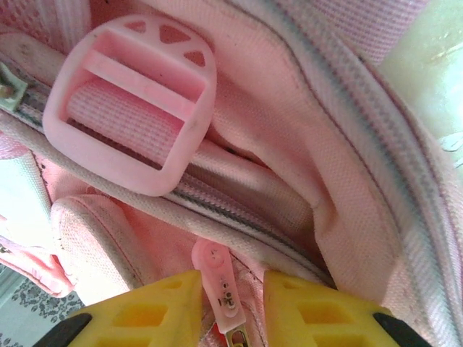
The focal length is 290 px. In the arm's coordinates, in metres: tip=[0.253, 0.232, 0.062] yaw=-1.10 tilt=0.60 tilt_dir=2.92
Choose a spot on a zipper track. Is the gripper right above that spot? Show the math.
Zipper track: pixel (239, 217)
Spot straight below the gripper: (233, 284)
Error right in the image: about -0.003 m
Error up in the image: about 0.024 m
Image right, in the arm's axes = (cos(yaw), sin(yaw)) = (cos(-1.10), sin(-1.10)) = (0.454, -0.891)
Image up, in the arm's axes = (-sin(yaw), cos(yaw)) = (0.891, 0.454)
Move = error right * image right + error up * image up = -0.003 * (0.454, -0.891) + 0.024 * (0.891, 0.454) = (0.020, 0.014) m
New position = tip + move = (0.253, 0.232) + (0.020, 0.014) = (0.273, 0.246) m
Distance to move = sqrt(0.020^2 + 0.014^2) = 0.024 m
Lined up (within 0.02 m)? 0.024 >= 0.02, so no
